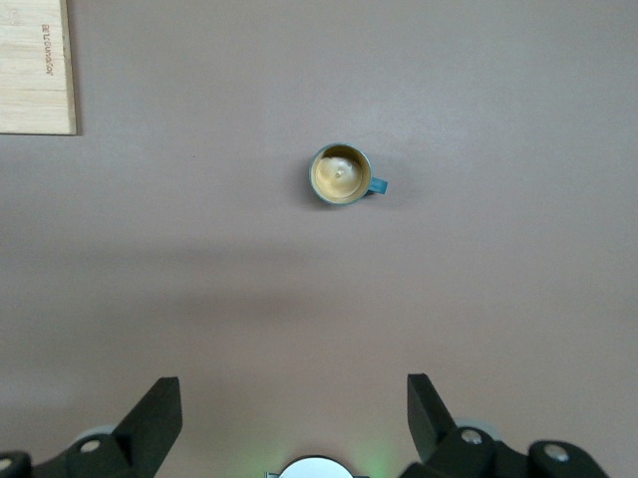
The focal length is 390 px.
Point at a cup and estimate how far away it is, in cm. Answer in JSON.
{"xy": [342, 178], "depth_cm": 59.6}
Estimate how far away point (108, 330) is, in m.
0.65
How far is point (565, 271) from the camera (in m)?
0.61
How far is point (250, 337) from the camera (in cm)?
64.3
